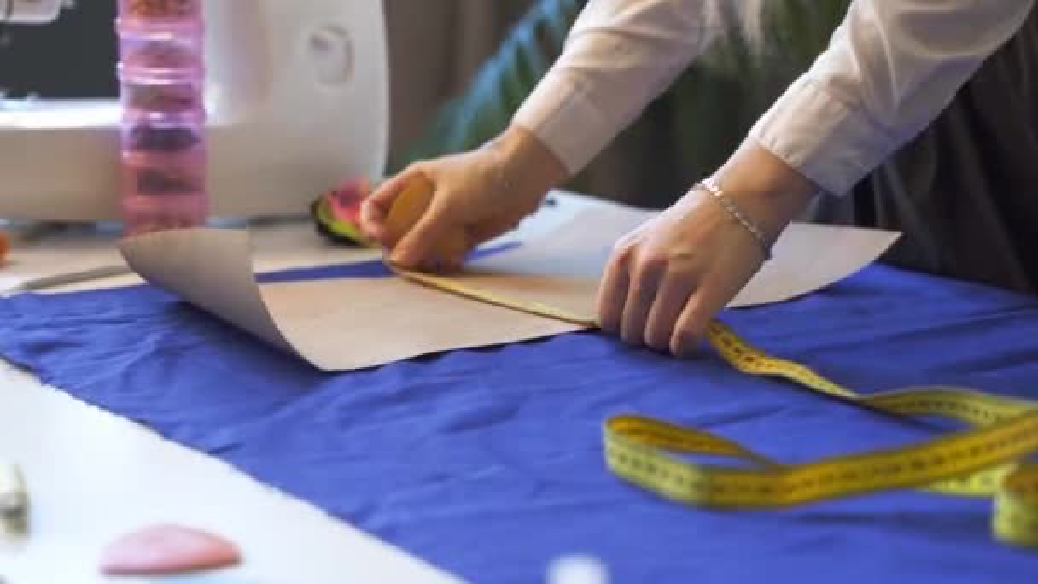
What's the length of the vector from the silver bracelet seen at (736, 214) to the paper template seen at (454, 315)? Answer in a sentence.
The segment joining the silver bracelet seen at (736, 214) and the paper template seen at (454, 315) has a length of 0.20 metres.
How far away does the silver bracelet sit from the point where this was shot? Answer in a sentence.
From the viewpoint of this photo, the silver bracelet is 1.37 metres away.
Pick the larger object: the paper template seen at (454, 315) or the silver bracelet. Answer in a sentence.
Comparing the real dimensions of the paper template seen at (454, 315) and the silver bracelet, the bigger is the paper template.
